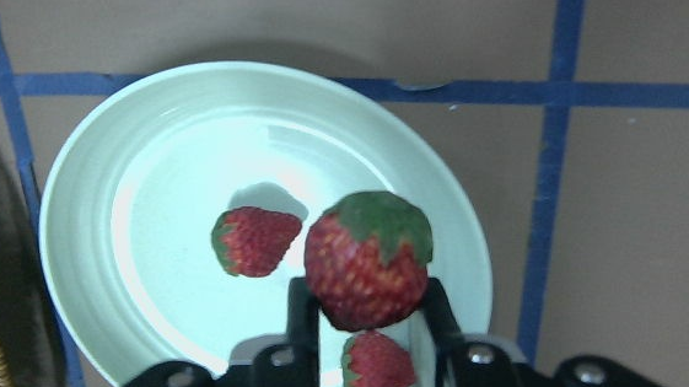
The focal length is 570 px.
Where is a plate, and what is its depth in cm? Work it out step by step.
Location: (197, 140)
Endpoints: (40, 247), (455, 178)
Span in pixels = √((455 − 40)² + (247 − 178)²) = 421 px
Real span ≈ 17.3 cm
Distance = focal length × real span ÷ span in pixels = 570 × 17.3 ÷ 421 = 23.4 cm
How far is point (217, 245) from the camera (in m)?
0.23
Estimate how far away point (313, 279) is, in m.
0.14
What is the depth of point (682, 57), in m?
0.20
